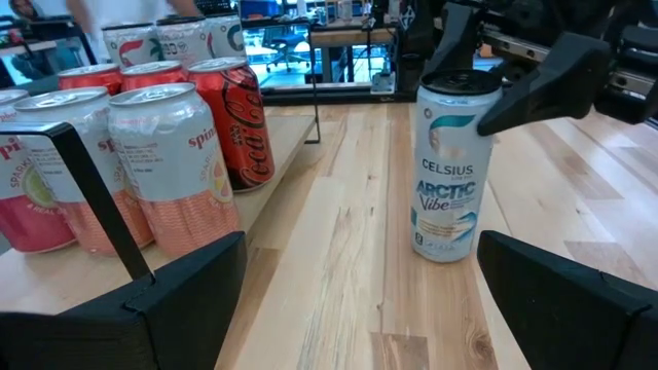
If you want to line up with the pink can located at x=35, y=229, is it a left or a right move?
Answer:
Left.
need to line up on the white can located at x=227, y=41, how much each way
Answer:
Left by 13.5 centimetres, up by 8.7 centimetres.
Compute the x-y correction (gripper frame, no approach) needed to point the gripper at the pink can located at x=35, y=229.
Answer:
Left by 24.7 centimetres, down by 6.4 centimetres.
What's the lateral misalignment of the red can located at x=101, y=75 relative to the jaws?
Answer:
Left by 22.2 centimetres.
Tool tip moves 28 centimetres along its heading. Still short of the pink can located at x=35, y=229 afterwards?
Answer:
Nope.
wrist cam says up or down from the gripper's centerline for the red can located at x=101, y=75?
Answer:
Up.
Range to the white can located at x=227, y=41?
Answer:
Roughly 39.3 centimetres.
